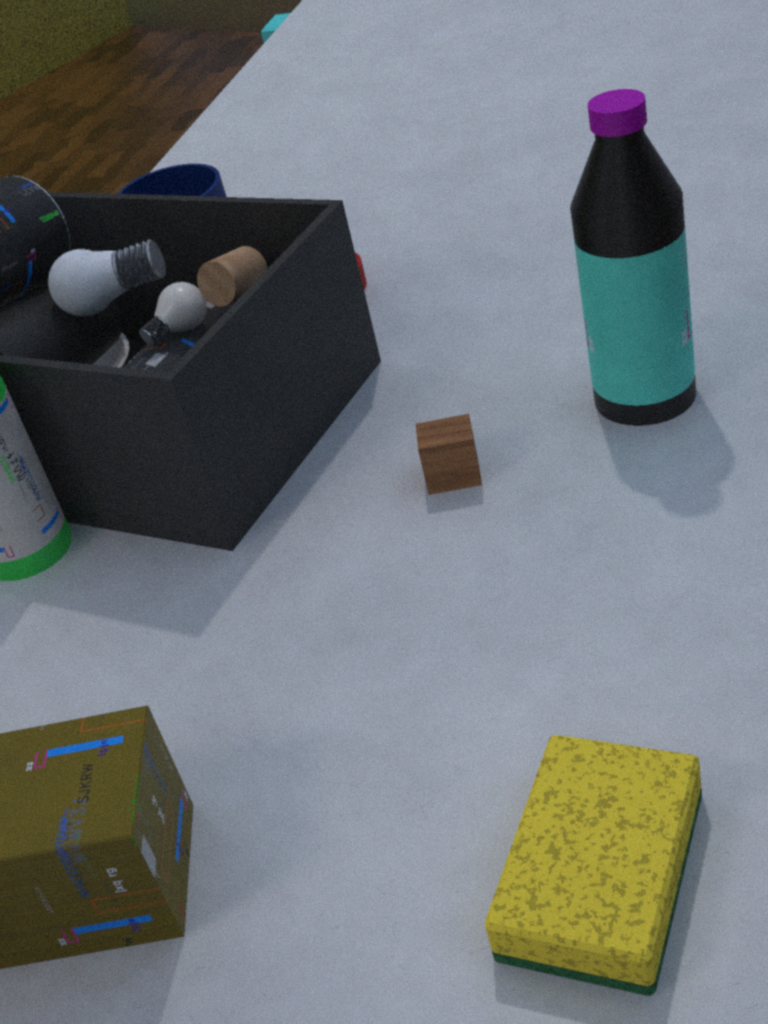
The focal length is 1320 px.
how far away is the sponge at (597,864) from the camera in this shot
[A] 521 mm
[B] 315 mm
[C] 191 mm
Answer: A
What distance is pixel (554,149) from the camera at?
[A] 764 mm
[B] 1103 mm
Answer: B
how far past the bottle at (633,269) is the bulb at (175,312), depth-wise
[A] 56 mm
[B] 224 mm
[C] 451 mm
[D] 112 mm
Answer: D
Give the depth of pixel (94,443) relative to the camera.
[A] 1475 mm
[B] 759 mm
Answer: B
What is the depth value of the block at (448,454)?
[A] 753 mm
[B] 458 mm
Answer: A
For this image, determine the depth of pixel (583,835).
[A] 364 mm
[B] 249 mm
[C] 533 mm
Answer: C
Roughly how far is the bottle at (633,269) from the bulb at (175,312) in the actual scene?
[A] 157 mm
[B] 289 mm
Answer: B
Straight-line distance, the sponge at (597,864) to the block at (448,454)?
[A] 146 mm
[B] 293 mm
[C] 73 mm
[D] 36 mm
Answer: B
